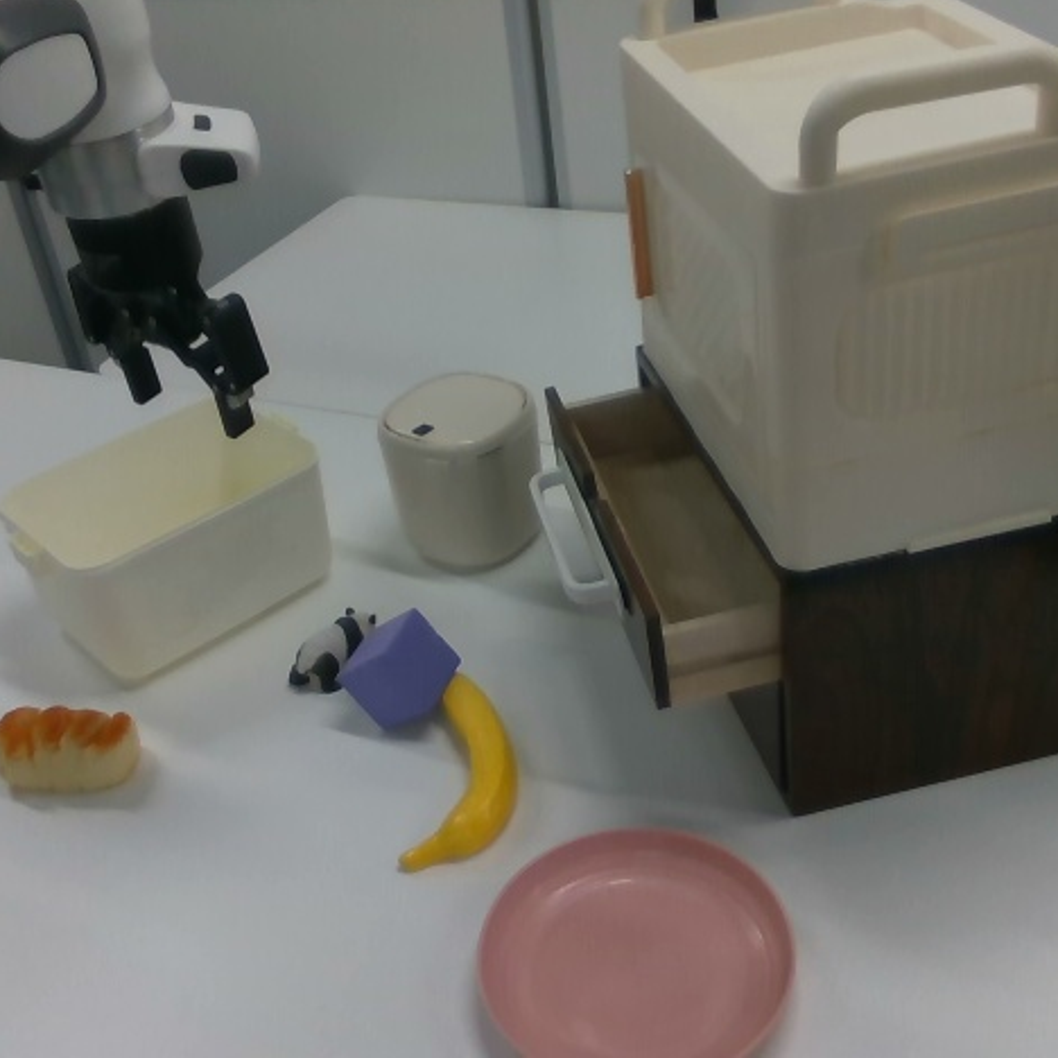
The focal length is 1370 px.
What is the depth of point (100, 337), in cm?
94.5
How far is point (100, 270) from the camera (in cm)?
84.5
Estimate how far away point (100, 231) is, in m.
0.827
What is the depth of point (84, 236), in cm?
83.3
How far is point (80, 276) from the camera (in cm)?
91.4
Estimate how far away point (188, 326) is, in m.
0.876
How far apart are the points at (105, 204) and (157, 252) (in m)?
0.045
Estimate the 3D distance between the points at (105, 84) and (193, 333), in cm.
17.6
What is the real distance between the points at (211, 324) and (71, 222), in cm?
10.4
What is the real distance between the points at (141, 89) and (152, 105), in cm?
1.1
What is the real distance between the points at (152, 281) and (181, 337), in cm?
4.6
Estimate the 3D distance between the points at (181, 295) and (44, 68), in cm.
18.4
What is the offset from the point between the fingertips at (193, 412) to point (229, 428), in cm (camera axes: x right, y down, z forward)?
3.2, 1.3, -3.7
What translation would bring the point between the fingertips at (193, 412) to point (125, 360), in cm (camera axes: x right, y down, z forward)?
-4.6, -3.6, -0.3
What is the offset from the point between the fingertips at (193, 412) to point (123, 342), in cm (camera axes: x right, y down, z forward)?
-3.9, -4.4, -3.3
